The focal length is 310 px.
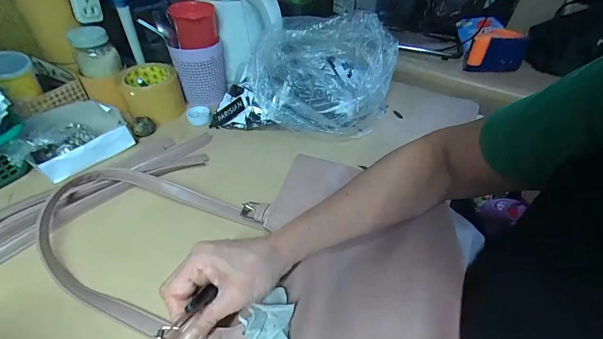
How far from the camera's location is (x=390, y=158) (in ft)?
1.162

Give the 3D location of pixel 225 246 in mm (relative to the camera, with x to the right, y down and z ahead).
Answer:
(-68, 69, 282)

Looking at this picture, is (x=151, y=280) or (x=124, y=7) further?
(x=124, y=7)

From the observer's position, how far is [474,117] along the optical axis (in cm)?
69.4

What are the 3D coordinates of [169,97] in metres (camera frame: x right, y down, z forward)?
(-0.242, -0.132, 0.577)

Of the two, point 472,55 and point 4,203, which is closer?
point 4,203

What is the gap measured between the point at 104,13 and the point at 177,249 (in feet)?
1.552

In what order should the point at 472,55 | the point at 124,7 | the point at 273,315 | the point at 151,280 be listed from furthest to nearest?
the point at 472,55, the point at 124,7, the point at 151,280, the point at 273,315

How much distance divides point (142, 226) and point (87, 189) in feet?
0.319

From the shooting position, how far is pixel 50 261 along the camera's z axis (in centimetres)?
35.8

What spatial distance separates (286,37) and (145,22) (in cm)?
25.2

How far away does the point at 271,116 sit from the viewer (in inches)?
21.06

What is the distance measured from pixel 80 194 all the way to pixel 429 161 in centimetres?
45.4

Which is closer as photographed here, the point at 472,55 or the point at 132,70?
the point at 132,70

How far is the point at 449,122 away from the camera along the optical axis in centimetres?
70.4

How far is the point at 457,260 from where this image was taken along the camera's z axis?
33.0 cm

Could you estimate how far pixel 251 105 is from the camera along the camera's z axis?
0.540 metres

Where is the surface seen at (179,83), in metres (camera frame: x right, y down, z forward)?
(-0.233, -0.163, 0.598)

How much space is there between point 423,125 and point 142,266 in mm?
608

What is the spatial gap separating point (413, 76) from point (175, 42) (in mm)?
573

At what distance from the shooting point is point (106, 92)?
1.862 ft

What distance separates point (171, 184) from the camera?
43.7 centimetres

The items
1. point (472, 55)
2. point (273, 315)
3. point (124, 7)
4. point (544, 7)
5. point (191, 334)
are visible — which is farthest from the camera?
point (544, 7)
